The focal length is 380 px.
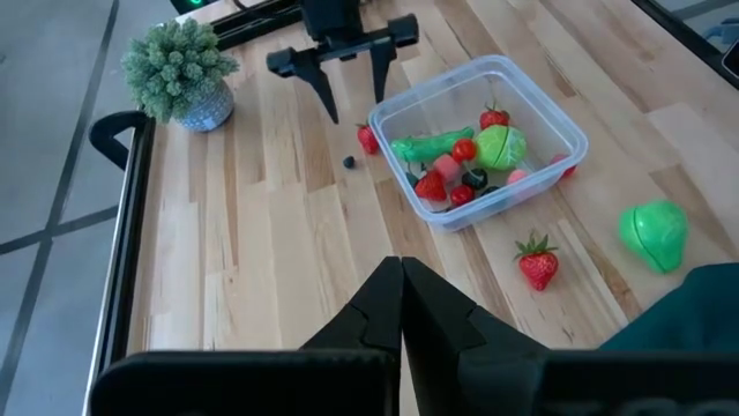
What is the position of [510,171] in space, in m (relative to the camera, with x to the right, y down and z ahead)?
(0.152, -0.044, 0.409)

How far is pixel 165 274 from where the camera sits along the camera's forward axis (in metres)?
0.454

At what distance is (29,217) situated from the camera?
1991mm

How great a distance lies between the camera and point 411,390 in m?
0.328

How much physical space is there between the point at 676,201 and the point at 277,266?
0.410 m

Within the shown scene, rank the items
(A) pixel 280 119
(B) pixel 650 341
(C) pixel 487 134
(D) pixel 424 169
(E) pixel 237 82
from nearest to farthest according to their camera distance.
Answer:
(B) pixel 650 341
(C) pixel 487 134
(D) pixel 424 169
(A) pixel 280 119
(E) pixel 237 82

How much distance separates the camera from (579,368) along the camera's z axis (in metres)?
0.035

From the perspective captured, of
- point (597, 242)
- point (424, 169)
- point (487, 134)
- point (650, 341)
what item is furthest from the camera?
point (424, 169)

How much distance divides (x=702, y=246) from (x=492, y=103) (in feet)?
0.855

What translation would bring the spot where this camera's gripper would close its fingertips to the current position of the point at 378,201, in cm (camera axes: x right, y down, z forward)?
(-0.4, -3.1, 32.4)

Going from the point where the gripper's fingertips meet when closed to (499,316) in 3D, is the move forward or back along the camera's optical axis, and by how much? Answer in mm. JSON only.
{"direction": "forward", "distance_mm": 231}

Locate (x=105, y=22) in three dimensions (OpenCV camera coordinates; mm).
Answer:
(-2174, -1542, 3008)

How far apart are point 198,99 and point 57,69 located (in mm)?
3274

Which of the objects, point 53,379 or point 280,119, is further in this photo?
point 53,379

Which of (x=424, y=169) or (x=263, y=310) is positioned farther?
(x=424, y=169)

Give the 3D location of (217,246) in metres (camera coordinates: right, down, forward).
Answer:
(-0.190, 0.042, 0.457)

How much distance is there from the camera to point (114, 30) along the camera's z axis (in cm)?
289.5

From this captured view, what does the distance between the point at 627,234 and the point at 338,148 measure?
1.086 feet

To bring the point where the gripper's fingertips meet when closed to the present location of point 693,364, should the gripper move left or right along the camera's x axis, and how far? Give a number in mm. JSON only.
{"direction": "right", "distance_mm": 20}

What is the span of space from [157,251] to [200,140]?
184 millimetres

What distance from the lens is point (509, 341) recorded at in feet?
0.197

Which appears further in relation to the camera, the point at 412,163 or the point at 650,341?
the point at 412,163

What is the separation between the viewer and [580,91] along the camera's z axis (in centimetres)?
44.6

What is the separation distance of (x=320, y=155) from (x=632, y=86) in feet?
1.257

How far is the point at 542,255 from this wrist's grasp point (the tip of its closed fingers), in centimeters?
26.9

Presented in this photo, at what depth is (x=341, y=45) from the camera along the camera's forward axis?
1.441ft

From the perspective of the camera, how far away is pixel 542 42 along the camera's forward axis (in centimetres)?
50.3
